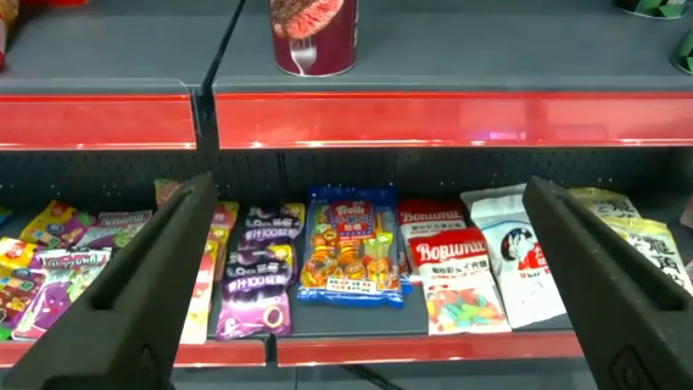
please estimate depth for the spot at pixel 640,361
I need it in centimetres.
7.9 centimetres, roughly.
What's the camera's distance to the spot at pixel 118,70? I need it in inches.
It's roughly 12.4 inches from the lens.
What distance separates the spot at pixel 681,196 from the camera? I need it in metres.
Maybe 0.786 metres.
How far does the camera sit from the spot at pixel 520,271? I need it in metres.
0.635 metres, roughly.
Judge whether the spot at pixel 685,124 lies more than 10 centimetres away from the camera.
Yes
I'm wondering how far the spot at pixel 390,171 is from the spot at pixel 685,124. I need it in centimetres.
It comes to 47.8 centimetres.
